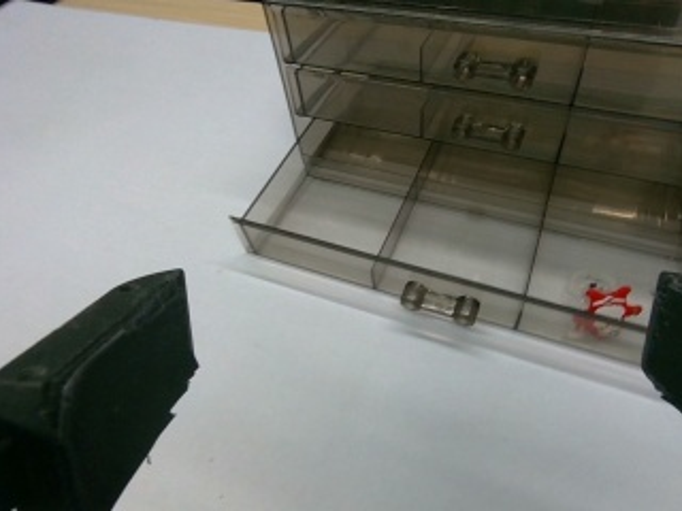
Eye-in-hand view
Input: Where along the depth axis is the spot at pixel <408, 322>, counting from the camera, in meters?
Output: The spot at pixel <408, 322> sits about 0.224 m away.
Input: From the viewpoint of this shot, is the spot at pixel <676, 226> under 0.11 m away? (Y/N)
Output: N
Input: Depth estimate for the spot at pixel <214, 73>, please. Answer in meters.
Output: 0.401 m, roughly.
